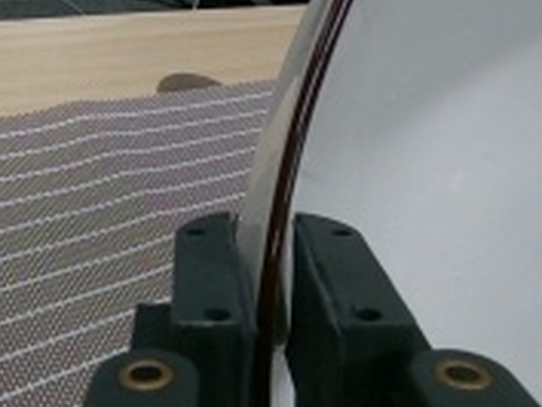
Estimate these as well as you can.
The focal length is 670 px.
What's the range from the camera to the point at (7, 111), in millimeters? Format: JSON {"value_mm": 291}
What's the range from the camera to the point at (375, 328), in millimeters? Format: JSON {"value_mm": 76}
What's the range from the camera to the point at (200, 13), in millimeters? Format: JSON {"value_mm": 427}
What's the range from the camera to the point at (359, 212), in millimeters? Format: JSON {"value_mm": 147}
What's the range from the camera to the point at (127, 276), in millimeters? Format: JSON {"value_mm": 249}
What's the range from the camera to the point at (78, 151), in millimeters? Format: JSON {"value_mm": 288}
